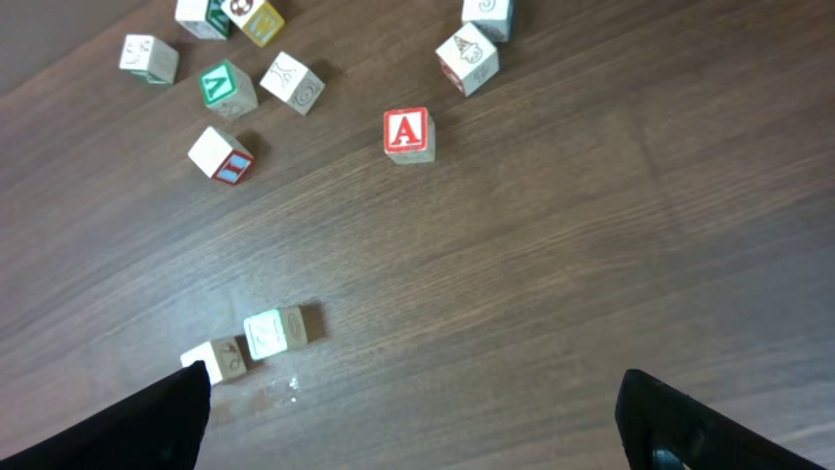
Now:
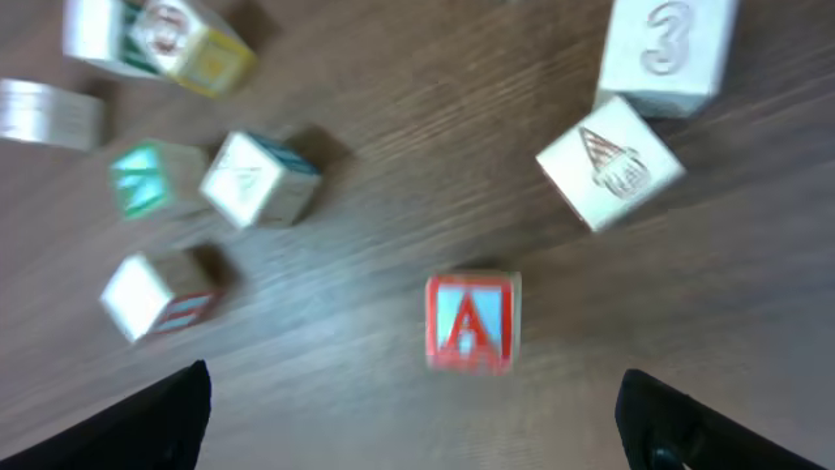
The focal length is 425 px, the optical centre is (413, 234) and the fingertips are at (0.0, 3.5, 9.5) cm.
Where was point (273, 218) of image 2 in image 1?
[299, 103]
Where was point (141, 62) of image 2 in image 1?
[216, 25]
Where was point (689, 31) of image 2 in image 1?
out of view
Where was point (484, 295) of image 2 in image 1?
[412, 116]
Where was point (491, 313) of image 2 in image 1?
[415, 124]
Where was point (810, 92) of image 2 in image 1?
[557, 28]
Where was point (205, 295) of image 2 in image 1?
[249, 160]
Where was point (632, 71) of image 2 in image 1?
[475, 10]
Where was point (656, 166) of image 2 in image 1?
[486, 50]
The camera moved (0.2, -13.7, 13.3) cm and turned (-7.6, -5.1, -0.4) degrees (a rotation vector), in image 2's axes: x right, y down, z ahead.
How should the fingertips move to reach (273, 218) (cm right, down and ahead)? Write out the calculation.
Same point in image 1: (299, 103)
Lens distortion: small
Corrected for the turn = (299, 103) rotated by (7.6, 5.1, 0.4) degrees = (335, 41)
Shift in y = 41 - 218 = -177 px
Pixels from centre = 41 - 234 = -193 px
Depth = (focal length * move down - pixels from centre * move ahead) / shift = (425 * (-13.7) - (-193) * 13.3) / (-177) = (-5822.5 - (-2566.9)) / (-177) = -3255.6 / (-177) = 18.4 cm
Right of the camera = (x - centre x) * depth / focal length = (273 - 413) * 18.4 / 425 = -6.1 cm
Down from the camera = (y - centre y) * depth / focal length = (218 - 234) * 18.4 / 425 = -0.7 cm
From the fingertips = (right, down, depth) - fingertips = (-6.1, -0.7, 18.4) - (0.0, 3.5, 9.5) = (-6.1, -4.2, 8.9) cm
Between the fingers? no
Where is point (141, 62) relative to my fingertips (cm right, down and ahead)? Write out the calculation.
Same point in image 1: (216, 25)
Lens distortion: small
Corrected for the turn = (216, 25) rotated by (7.6, 5.1, 0.4) degrees = (249, -42)
Shift in x = 249 - 141 = 108 px
Pixels from centre = 249 - 413 = -164 px
Depth = (focal length * move right - pixels from centre * move ahead) / shift = (425 * 0.2 - (-164) * 13.3) / 108 = (85 - (-2181.2)) / 108 = 2266.2 / 108 = 21.0 cm
Right of the camera ~ -13.6 cm
Down from the camera ~ -8.6 cm
From the fingertips = (right, down, depth) - fingertips = (-13.6, -8.6, 21.0) - (0.0, 3.5, 9.5) = (-13.6, -12.1, 11.5) cm
Between the fingers? no
